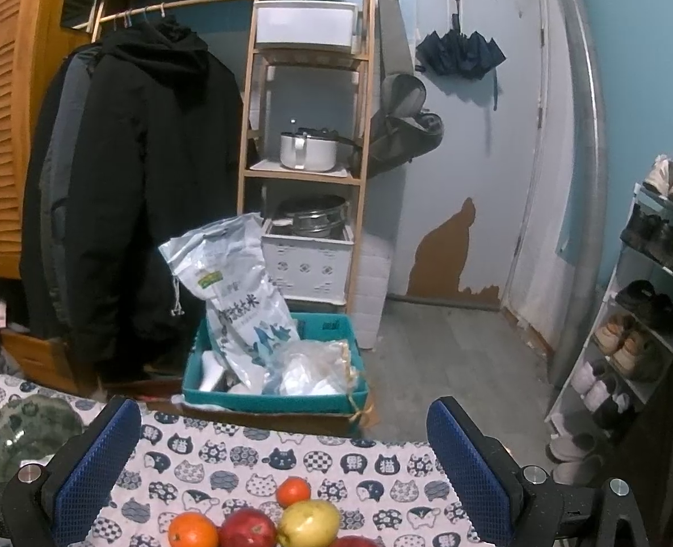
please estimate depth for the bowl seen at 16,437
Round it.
0.35 m
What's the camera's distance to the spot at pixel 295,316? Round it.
0.83 m
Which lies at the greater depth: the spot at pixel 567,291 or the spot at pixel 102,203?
the spot at pixel 567,291
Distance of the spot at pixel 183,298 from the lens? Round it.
0.69 m
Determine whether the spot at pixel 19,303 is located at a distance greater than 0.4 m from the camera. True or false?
true
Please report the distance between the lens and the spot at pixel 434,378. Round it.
1.26 m
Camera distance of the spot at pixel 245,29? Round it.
0.90 m
